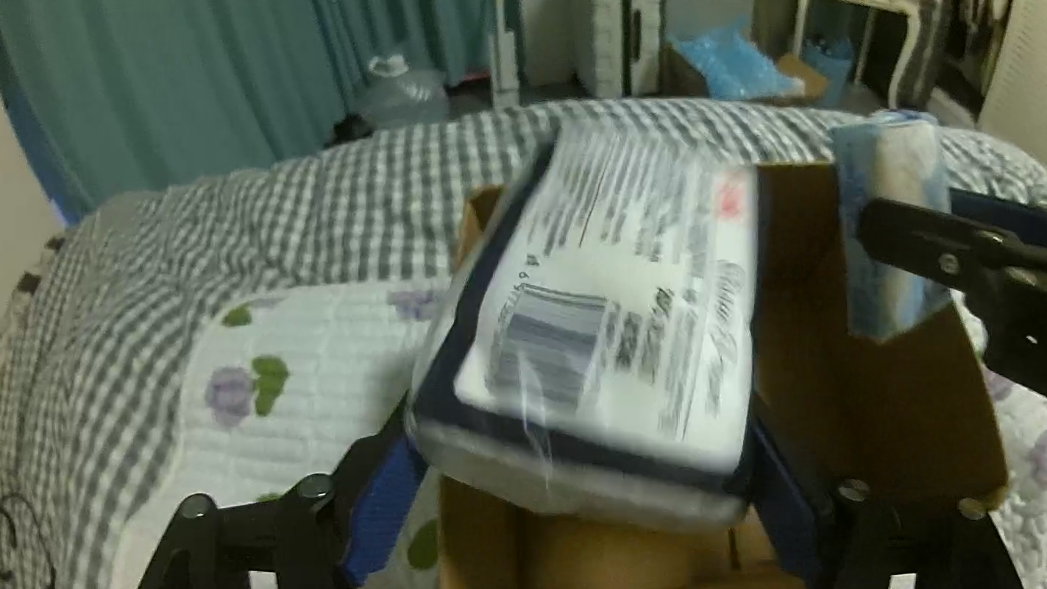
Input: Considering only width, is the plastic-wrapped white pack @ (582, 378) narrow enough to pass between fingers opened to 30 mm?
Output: No.
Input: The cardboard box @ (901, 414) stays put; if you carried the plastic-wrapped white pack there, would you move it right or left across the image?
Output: right
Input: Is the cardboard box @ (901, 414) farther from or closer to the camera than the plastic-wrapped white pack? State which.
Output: farther
